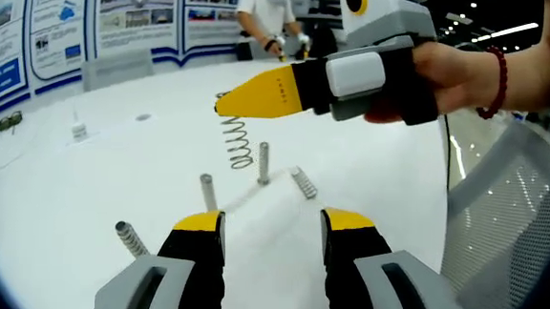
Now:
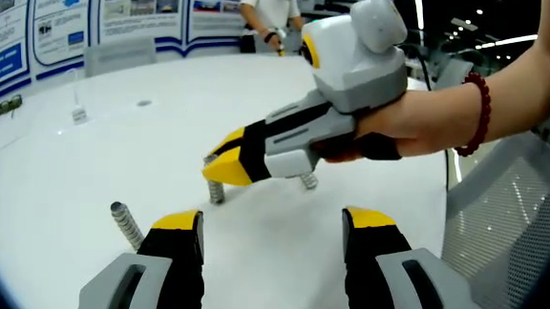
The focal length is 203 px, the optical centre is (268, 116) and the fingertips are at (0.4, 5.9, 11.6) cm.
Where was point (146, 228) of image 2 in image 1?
[162, 235]
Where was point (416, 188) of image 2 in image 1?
[415, 190]
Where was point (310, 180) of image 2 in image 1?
[309, 190]
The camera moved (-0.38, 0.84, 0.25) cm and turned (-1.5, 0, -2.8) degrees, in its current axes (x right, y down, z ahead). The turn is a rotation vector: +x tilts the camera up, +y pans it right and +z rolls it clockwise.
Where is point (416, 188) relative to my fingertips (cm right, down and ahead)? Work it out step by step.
Same point in image 1: (415, 190)
Lens distortion: too large to triangulate
Estimated depth ≈ 22.2 cm
Right of the camera ≈ 21.5 cm
Down from the camera ≈ 10.4 cm
From the fingertips = (right, down, depth) - fingertips = (21.5, 10.4, 22.2) - (0.4, 5.9, 11.6) = (21.1, 4.5, 10.6) cm
Between the fingers? no
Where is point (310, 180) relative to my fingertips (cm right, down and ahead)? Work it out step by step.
Same point in image 1: (309, 190)
Lens distortion: small
With the camera's turn undone = (309, 190) rotated by (1.5, 0, 2.8) degrees = (305, 186)
Parallax in y = 186 - 180 = 6 px, too small to triangulate
Estimated depth ≈ 23.4 cm
Right of the camera ≈ 5.0 cm
Down from the camera ≈ 7.8 cm
From the fingertips = (right, down, depth) - fingertips = (5.0, 7.8, 23.4) - (0.4, 5.9, 11.6) = (4.6, 1.9, 11.8) cm
Between the fingers? no
